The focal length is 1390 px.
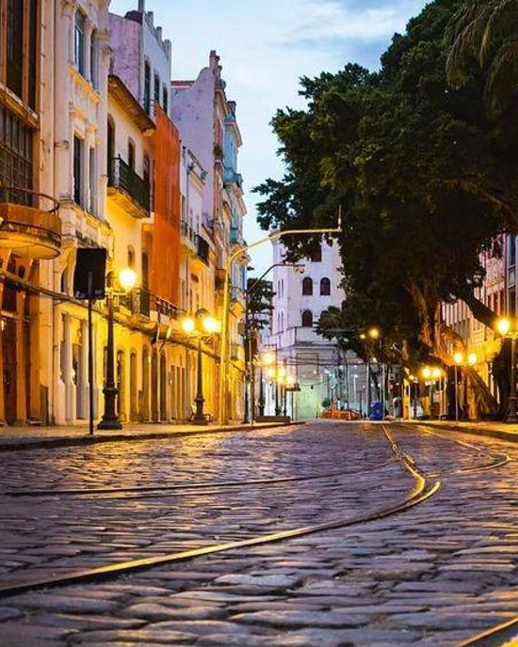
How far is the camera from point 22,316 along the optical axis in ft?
112

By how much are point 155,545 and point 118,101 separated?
129 ft

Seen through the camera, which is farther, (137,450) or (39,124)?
(39,124)

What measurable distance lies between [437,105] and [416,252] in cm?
553

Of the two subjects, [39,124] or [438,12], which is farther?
[438,12]

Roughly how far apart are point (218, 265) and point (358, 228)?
31.2m

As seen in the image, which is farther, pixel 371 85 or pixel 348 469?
pixel 371 85

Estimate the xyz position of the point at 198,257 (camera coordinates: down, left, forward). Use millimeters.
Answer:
(-2994, 2735, 63142)

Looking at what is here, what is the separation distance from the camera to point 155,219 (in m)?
51.0

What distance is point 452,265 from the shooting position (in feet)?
150

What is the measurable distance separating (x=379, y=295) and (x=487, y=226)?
8980mm

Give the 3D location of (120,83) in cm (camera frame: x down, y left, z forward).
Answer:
(-755, 435, 4410)

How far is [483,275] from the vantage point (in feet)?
158

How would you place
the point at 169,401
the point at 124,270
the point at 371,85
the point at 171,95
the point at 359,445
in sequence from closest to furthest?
the point at 359,445 → the point at 124,270 → the point at 371,85 → the point at 169,401 → the point at 171,95

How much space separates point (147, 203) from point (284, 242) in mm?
5132

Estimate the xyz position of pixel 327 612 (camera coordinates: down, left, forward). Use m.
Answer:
(1.03, -0.24, 4.92)

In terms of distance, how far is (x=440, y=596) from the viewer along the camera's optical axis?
525 centimetres

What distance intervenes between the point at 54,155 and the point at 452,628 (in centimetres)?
3301

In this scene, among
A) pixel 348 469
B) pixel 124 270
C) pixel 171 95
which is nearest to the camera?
pixel 348 469

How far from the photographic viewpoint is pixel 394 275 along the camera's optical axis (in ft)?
154

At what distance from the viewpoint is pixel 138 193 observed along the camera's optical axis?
47.6 metres

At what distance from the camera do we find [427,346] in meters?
59.5

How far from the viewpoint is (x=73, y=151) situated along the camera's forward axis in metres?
38.7
